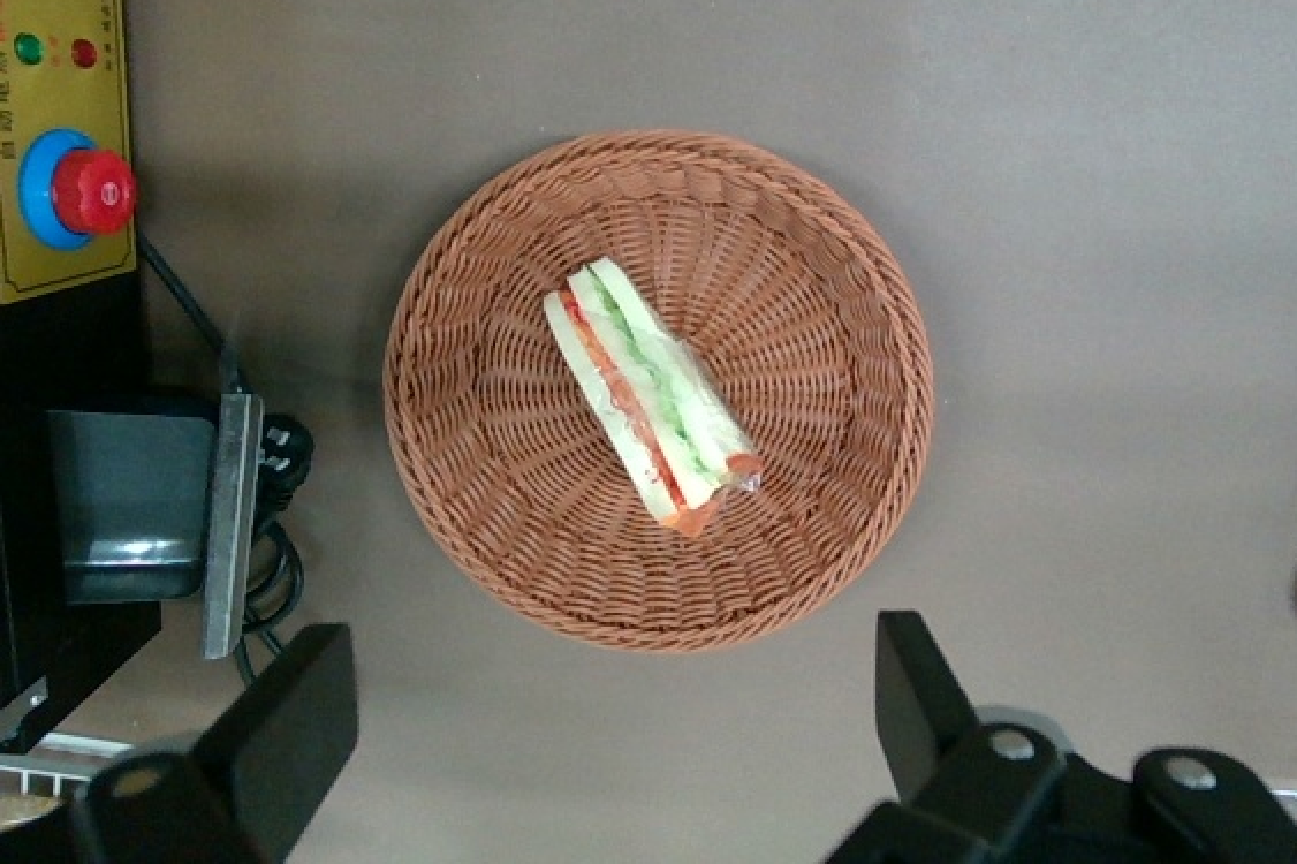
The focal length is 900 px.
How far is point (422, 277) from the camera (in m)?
0.462
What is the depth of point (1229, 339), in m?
0.533
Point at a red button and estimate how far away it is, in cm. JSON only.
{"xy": [95, 190], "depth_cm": 42.7}
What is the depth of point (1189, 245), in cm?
51.9
